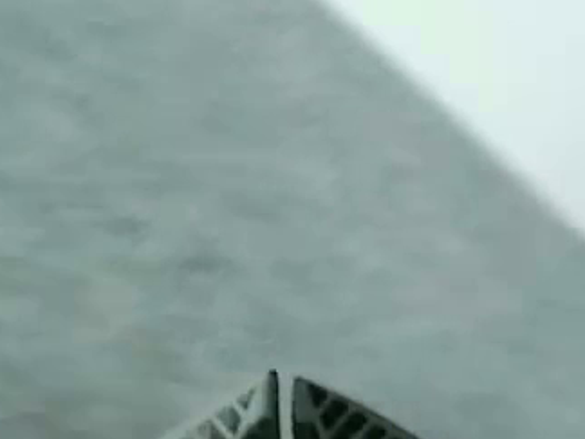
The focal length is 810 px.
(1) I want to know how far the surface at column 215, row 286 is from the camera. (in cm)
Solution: 28.4 cm
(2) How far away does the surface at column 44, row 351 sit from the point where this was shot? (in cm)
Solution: 22.7 cm
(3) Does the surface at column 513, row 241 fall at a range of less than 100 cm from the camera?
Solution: Yes
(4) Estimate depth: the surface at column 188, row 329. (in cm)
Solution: 26.5 cm
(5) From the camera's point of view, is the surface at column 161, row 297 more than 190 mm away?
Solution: Yes
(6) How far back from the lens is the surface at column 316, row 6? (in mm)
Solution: 447 mm
